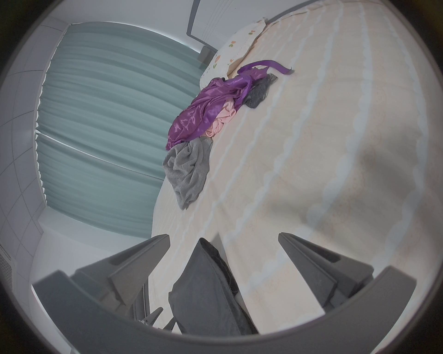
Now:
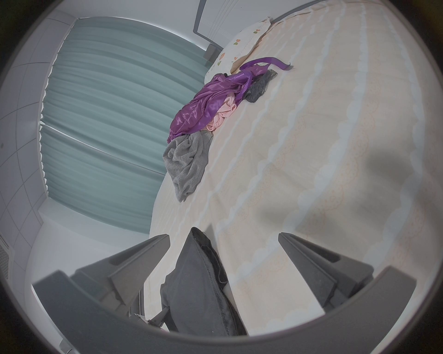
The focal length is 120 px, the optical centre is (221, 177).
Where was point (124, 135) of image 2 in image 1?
[120, 141]
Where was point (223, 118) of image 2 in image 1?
[223, 124]
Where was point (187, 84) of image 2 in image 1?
[183, 87]
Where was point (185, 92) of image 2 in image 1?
[181, 96]
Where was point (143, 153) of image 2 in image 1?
[141, 158]
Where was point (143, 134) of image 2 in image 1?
[140, 140]
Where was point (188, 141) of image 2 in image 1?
[188, 149]
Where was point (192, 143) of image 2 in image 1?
[191, 150]
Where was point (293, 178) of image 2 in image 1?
[300, 191]
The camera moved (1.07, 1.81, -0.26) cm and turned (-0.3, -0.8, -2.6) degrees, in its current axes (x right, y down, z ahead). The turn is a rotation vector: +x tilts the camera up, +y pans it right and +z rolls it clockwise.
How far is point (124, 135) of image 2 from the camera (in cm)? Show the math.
In image 1: (120, 141)
Lens distortion: too large to triangulate
Estimated depth ≈ 119.8 cm
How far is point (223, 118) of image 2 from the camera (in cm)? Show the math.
In image 1: (223, 124)
Lens distortion: small
Without the rotation = (223, 124) rotated by (0.3, 0.8, 2.6) degrees = (227, 123)
Shift in y = 123 - 118 = 5 px, too small to triangulate
Estimated depth ≈ 36.0 cm
